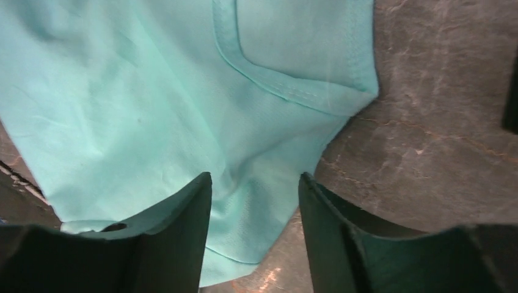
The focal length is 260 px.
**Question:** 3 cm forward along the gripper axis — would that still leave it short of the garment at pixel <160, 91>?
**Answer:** Yes

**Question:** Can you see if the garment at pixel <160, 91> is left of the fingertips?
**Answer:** Yes

